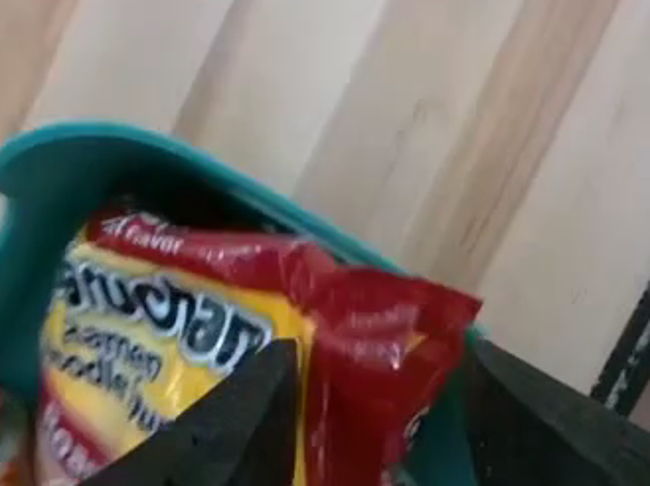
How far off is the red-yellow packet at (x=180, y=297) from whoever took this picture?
14.9 cm.

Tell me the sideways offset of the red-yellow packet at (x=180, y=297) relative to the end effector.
4.3 cm to the left.

